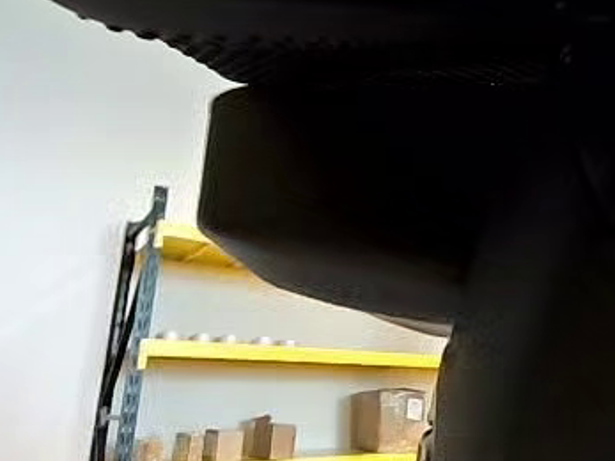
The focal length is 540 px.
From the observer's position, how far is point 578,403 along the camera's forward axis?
0.059m

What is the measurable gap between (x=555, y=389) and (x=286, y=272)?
0.133 feet

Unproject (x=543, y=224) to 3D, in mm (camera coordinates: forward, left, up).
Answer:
(57, -26, 1)

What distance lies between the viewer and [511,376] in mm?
62

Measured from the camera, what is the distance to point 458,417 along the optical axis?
0.237 feet

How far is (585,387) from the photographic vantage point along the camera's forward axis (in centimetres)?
5.8

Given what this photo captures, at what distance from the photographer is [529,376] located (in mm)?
61

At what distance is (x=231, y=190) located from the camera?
3.18 inches

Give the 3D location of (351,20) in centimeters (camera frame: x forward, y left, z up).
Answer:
(5.7, -0.5, 2.3)

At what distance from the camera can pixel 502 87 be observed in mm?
60

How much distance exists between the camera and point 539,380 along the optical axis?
0.198ft

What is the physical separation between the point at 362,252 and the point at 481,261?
1.6 centimetres

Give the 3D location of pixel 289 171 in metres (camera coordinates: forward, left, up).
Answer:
(0.075, 0.002, 0.008)

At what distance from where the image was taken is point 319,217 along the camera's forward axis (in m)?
0.074

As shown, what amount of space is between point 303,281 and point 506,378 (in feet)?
0.107

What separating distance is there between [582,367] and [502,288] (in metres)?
0.012
